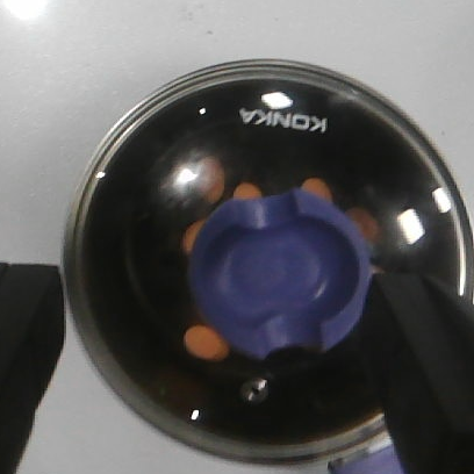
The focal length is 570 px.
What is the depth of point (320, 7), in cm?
32.2
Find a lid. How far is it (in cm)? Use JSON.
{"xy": [242, 207], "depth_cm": 18.3}
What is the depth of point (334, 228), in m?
0.179
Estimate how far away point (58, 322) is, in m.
0.110
